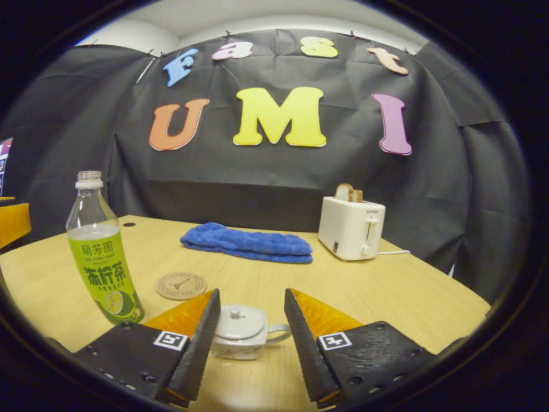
farther from camera: the point at (x=108, y=247) or the point at (x=136, y=241)?
The point at (x=136, y=241).

farther from camera: the point at (x=160, y=129) or the point at (x=317, y=279)?
The point at (x=160, y=129).

is the camera less than 90cm away from the point at (x=203, y=207)
Yes or no?
Yes.

How far is the point at (x=203, y=207) to the point at (x=238, y=179)? (in centimetres)
19.4cm.

